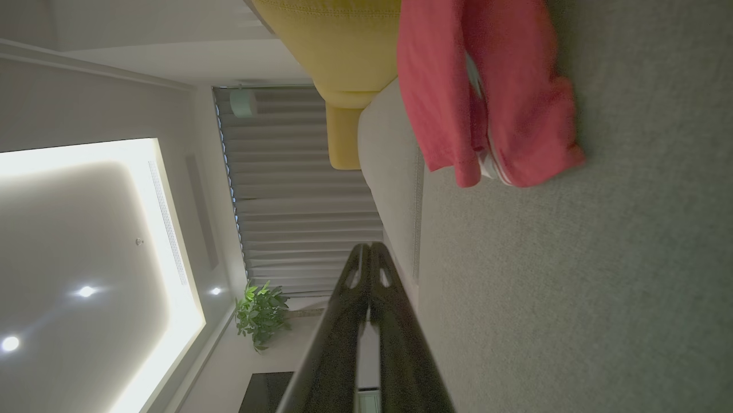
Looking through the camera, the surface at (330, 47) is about 60.7 centimetres away.
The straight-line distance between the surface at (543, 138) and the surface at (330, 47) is 60.9 centimetres.
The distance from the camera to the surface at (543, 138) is 13.7 centimetres.
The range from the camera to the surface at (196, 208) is 340.5 centimetres.
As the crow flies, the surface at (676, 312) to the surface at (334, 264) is 424.3 centimetres.
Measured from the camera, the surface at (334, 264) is 426.9 centimetres away.
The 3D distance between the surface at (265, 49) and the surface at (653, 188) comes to 219.4 centimetres.
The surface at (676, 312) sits 9.9 centimetres from the camera.
